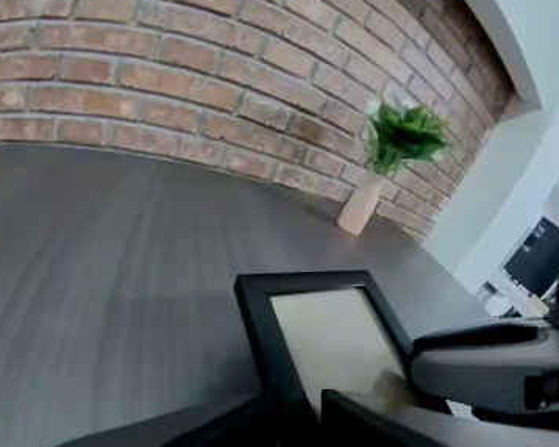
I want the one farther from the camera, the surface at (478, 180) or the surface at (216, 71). surface at (478, 180)
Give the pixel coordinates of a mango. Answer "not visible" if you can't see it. not visible
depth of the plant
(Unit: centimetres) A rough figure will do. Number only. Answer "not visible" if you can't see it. 36
